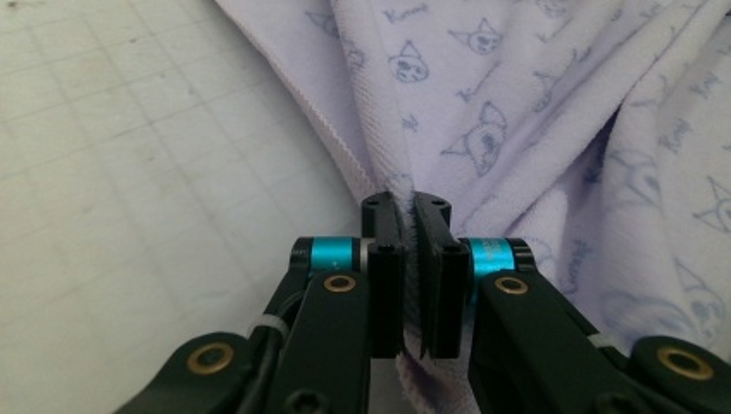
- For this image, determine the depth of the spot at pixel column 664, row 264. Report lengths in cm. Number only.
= 10.8
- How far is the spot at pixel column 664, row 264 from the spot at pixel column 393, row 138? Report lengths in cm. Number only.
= 8.7
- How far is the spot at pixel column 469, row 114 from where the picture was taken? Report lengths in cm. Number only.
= 14.8
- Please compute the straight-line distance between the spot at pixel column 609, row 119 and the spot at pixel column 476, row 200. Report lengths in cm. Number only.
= 8.9
